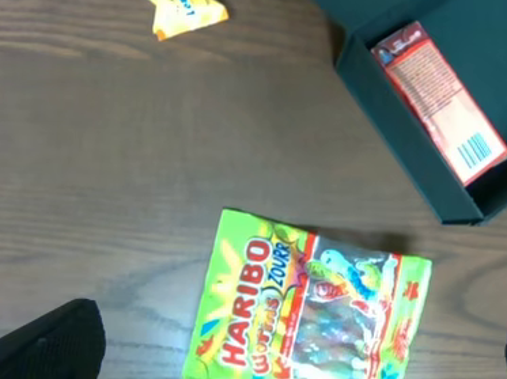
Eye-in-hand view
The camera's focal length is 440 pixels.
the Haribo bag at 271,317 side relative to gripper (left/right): Left.
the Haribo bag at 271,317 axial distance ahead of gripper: 202mm.
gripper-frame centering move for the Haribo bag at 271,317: Left 26mm; down 199mm.
